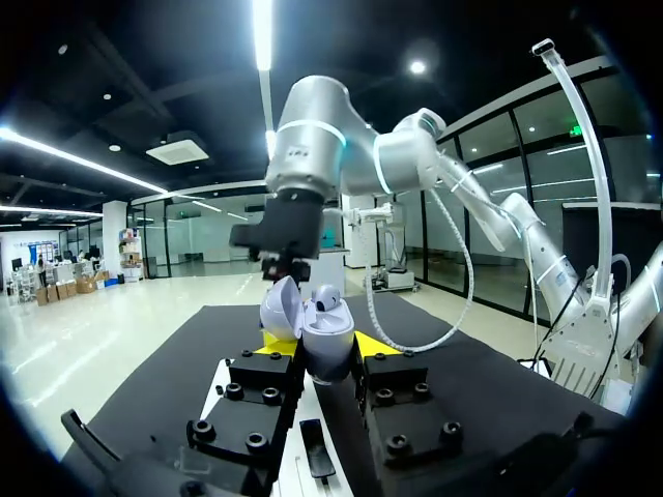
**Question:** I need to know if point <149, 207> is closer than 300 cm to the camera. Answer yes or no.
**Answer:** no

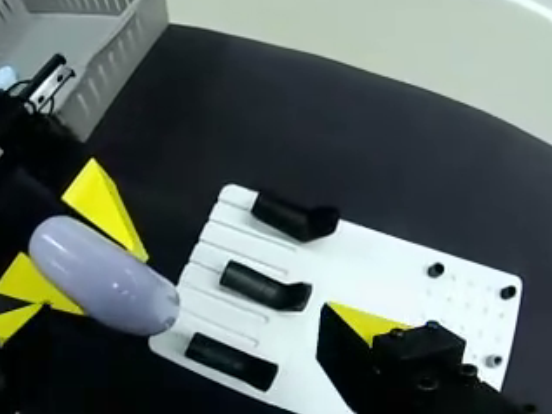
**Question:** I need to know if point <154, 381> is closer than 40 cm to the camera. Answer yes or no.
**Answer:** yes

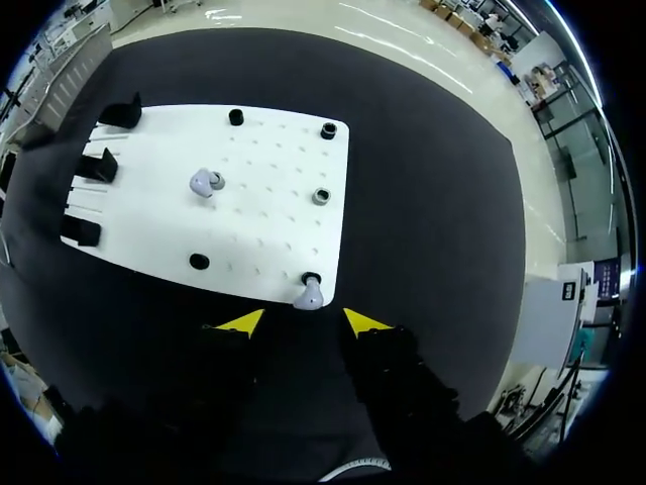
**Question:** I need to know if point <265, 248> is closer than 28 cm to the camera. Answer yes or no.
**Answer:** yes

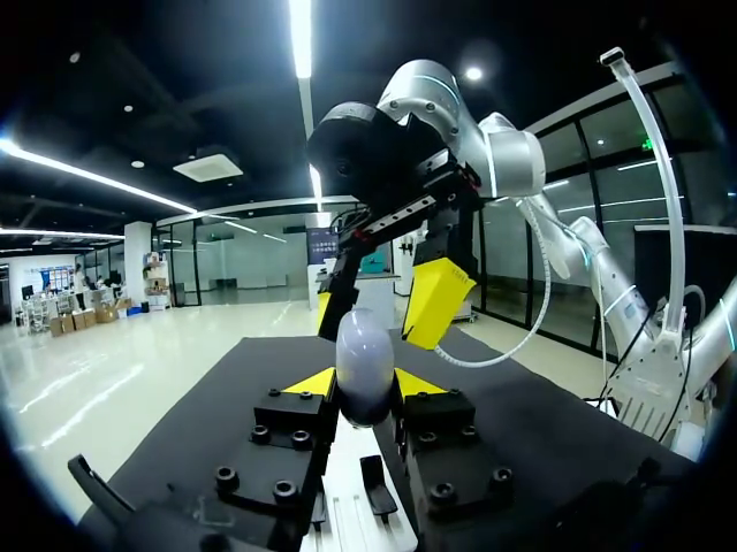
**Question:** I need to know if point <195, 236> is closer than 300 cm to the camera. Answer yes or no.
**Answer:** no

